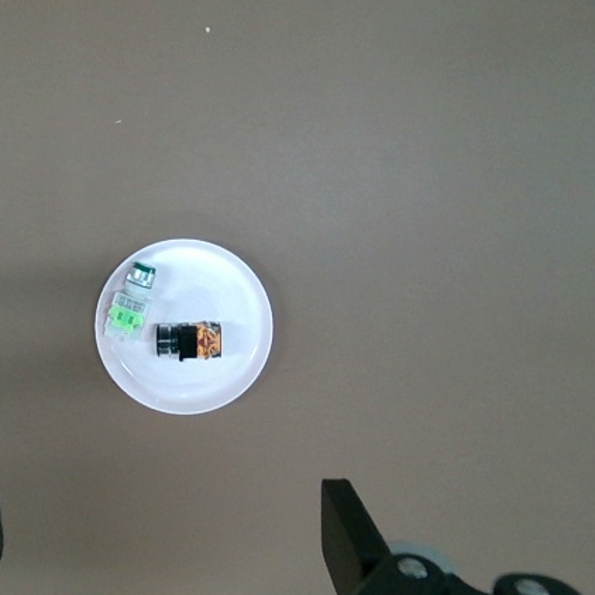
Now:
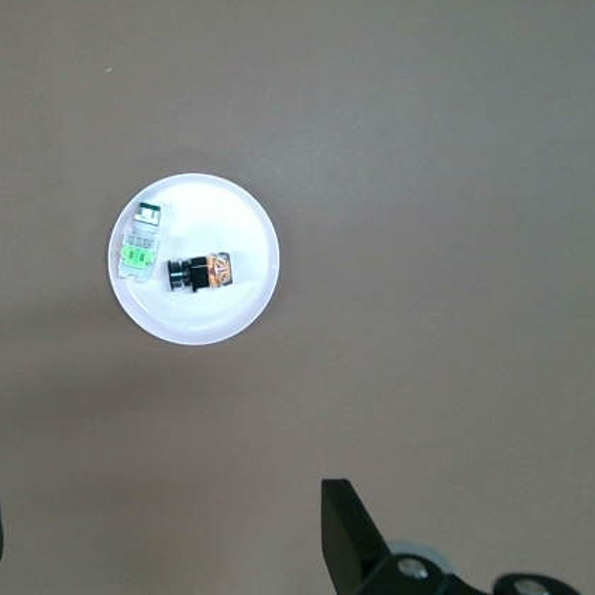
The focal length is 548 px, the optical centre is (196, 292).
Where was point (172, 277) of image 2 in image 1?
[160, 343]
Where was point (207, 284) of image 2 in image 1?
[195, 354]
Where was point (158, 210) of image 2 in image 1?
[152, 273]
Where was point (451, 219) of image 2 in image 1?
[453, 314]
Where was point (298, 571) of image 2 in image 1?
out of view
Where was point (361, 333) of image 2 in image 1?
[348, 419]
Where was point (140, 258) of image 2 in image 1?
[128, 321]
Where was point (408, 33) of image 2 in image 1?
[430, 120]
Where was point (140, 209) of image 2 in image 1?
[134, 269]
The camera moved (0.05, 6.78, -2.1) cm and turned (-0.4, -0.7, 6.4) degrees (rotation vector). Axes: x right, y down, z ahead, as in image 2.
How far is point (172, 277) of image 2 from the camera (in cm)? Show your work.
Match in image 1: (160, 343)
Lens distortion: small
With the camera's turn undone = (160, 343) rotated by (0.4, 0.7, -6.4) degrees = (172, 342)
Shift in y = 342 - 277 = 65 px
Pixels from centre = 342 - 292 = 50 px
Depth = (focal length · move down - pixels from centre · move ahead) / shift = (548 · 6.78 - 50 · (-2.1)) / 65 = (3715.44 - (-105)) / 65 = 3820.44 / 65 = 58.8 cm
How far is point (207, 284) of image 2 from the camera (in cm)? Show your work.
Match in image 1: (195, 354)
Lens distortion: small
With the camera's turn undone = (195, 354) rotated by (0.4, 0.7, -6.4) degrees = (208, 349)
Shift in y = 349 - 284 = 65 px
Pixels from centre = 349 - 292 = 57 px
Depth = (focal length · move down - pixels from centre · move ahead) / shift = (548 · 6.78 - 57 · (-2.1)) / 65 = (3715.44 - (-119.7)) / 65 = 3835.14 / 65 = 59.0 cm
